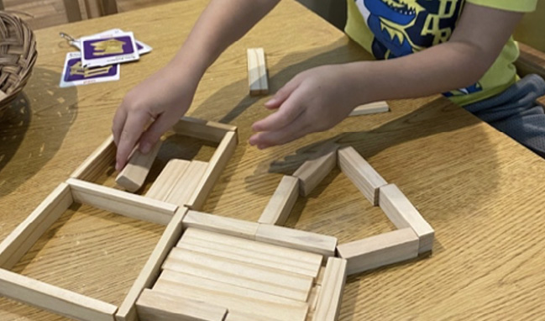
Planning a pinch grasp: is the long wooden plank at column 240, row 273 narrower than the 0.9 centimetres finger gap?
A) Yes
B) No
B
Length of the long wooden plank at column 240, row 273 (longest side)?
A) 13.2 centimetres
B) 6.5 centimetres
A
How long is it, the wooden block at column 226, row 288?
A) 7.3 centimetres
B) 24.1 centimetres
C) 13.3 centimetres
C
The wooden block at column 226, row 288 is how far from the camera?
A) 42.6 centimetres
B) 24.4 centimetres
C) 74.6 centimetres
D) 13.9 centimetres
C
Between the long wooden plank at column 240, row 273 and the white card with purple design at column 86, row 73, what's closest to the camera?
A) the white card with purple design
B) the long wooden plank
B
